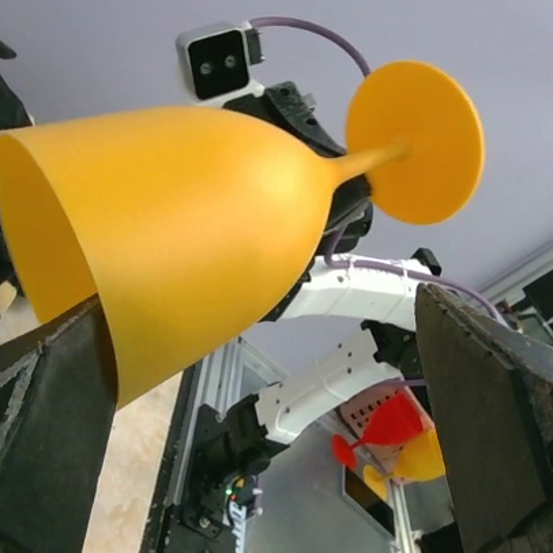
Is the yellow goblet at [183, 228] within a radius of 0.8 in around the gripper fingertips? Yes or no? no
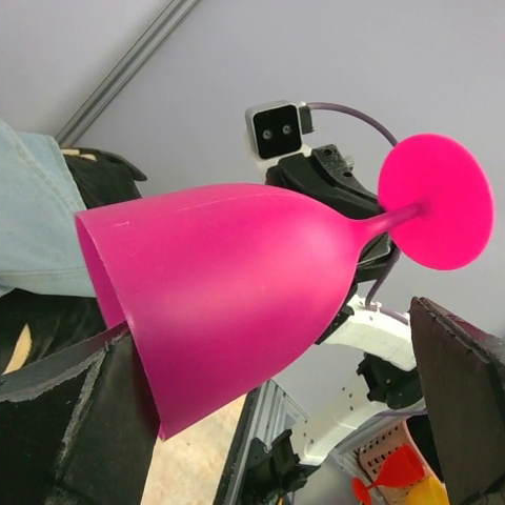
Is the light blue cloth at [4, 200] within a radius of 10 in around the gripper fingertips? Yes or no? no
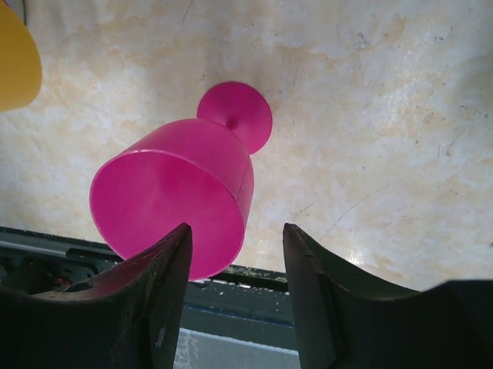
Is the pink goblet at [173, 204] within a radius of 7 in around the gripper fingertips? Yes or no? yes
